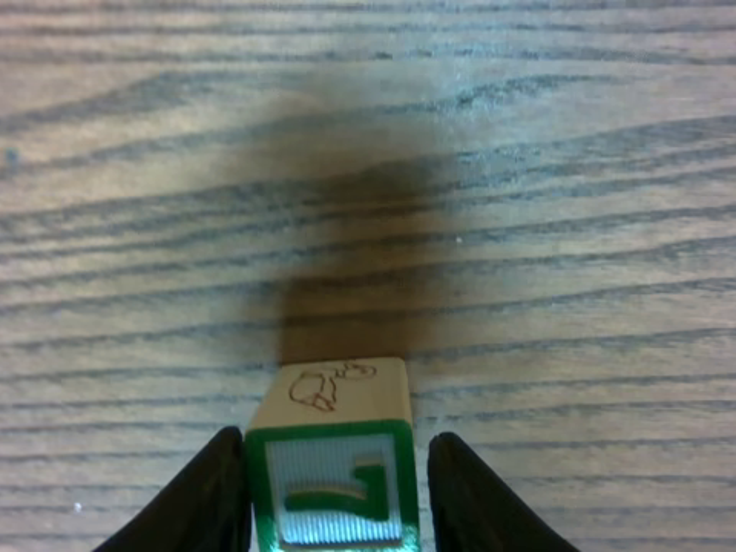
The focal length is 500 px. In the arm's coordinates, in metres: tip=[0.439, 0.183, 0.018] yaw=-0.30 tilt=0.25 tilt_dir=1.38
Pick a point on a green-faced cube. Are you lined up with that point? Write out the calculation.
Green-faced cube: at (330, 437)
Where the gripper would land: (350, 456)
Gap right in the picture ≈ -0.003 m
Gap up in the picture ≈ 0.009 m
Picture right, in the arm's axes = (cos(yaw), sin(yaw)) = (cos(-0.30), sin(-0.30)) = (0.955, -0.296)
Picture up, in the arm's axes = (-sin(yaw), cos(yaw)) = (0.296, 0.955)
Move = gap right * picture right + gap up * picture up = -0.003 * (0.955, -0.296) + 0.009 * (0.296, 0.955) = (0.000, 0.009) m
Goal = tip + move = (0.439, 0.183) + (0.000, 0.009) = (0.439, 0.192) m
Length of the move = sqrt(0.000^2 + 0.009^2) = 0.009 m
Lined up (within 0.02 m)? 0.009 < 0.02, so yes
